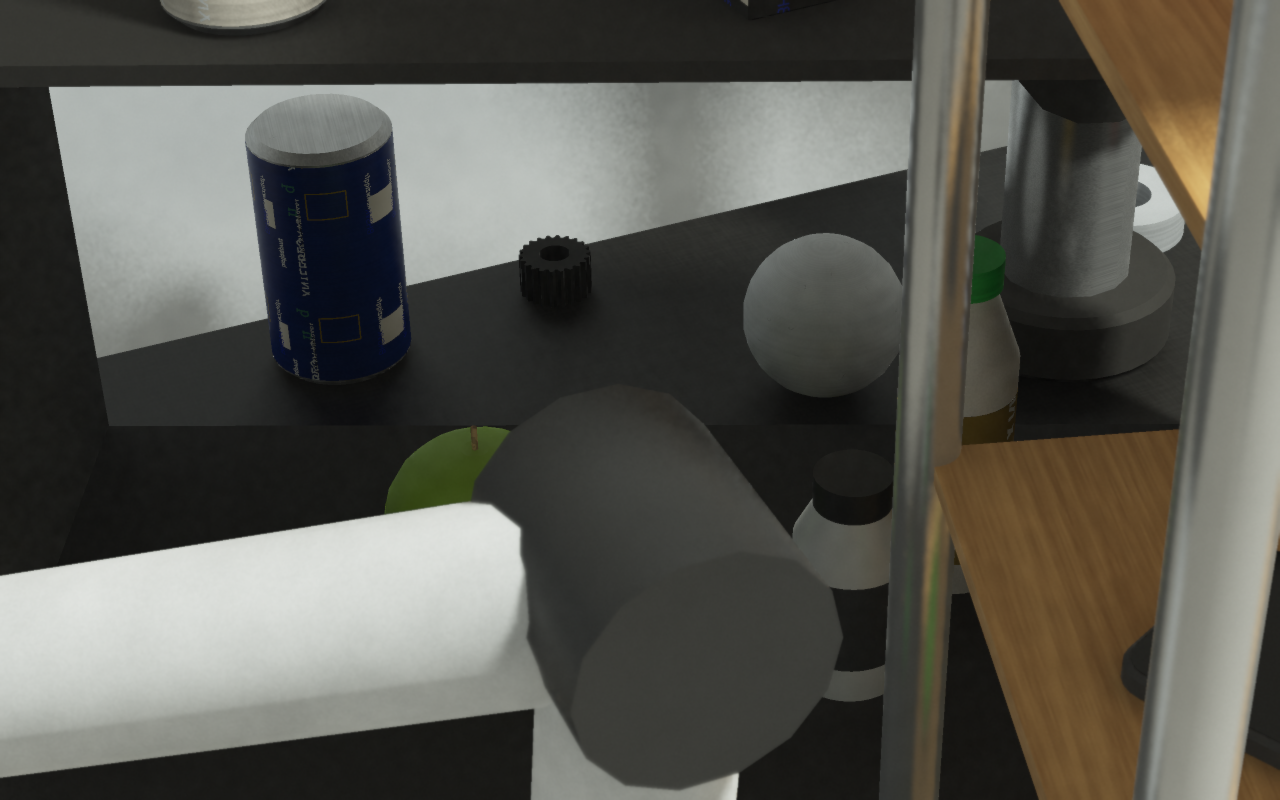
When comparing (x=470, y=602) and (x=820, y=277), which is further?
(x=820, y=277)

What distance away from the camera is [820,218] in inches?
48.84

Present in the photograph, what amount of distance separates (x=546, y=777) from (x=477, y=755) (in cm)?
43.8

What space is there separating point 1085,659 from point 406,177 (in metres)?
0.698

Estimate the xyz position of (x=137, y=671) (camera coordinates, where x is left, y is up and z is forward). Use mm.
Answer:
(97, -53, 465)

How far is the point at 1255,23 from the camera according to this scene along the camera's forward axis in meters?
0.372

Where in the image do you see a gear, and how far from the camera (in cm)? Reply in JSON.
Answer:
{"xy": [555, 271], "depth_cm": 116.5}

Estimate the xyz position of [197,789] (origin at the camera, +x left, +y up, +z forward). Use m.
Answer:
(0.164, -0.144, 0.887)

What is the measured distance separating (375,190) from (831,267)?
206 millimetres

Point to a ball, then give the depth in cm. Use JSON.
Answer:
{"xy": [824, 315], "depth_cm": 105.5}

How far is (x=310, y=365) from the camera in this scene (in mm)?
1113

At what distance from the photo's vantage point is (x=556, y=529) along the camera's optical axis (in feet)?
1.437

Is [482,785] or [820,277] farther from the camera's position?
[820,277]

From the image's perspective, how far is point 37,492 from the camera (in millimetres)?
973

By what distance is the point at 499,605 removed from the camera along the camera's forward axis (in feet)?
1.453

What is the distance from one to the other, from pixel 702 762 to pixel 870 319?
2.069ft

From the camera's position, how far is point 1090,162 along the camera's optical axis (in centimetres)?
106.6

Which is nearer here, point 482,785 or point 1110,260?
point 482,785

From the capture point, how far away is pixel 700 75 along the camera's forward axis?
708mm
